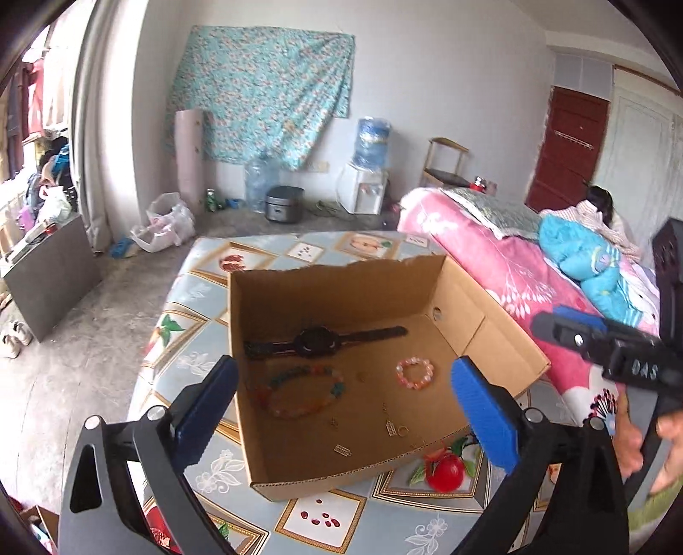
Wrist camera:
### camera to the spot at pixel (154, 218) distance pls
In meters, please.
1.221 meters.

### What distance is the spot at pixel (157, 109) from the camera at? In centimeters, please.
109.9 centimeters.

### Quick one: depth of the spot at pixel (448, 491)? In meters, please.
0.195 meters.

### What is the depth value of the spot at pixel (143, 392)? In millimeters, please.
235 millimeters.

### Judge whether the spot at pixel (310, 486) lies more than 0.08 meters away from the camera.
Yes.

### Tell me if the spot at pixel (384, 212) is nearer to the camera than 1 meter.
No.

